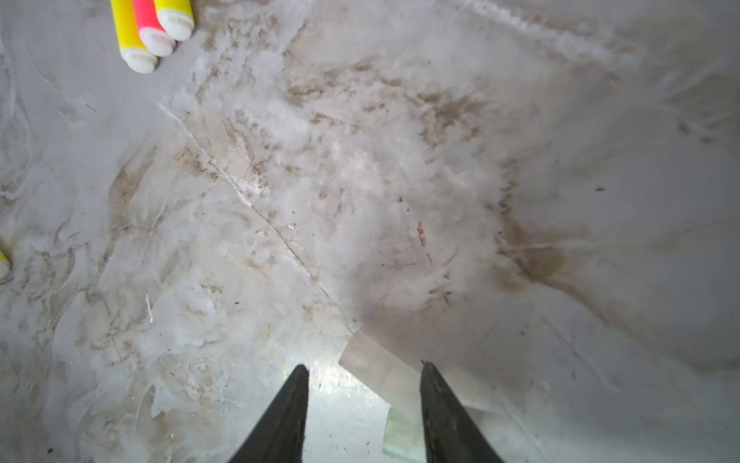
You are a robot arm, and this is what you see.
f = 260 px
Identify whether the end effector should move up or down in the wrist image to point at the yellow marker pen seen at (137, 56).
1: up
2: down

1

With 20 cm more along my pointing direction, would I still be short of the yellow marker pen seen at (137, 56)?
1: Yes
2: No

2

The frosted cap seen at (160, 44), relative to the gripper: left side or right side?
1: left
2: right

1

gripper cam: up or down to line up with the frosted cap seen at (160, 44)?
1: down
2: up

2

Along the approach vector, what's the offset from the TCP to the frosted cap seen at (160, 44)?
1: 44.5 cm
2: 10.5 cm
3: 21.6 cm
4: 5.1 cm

2

